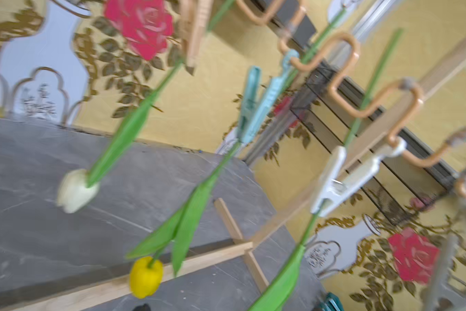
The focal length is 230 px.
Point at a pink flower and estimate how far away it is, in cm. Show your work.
Position in the image: (415, 252)
Edge pixels: (402, 278), (417, 233)
Size in pixels = √((417 − 402)² + (278 − 233)²) = 47 px
True size ≈ 11.9 cm
Depth = focal length × true size ÷ size in pixels = 230 × 11.9 ÷ 47 = 58.2 cm
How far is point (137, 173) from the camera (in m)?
0.498
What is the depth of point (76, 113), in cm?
47.8
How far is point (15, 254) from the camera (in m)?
0.285
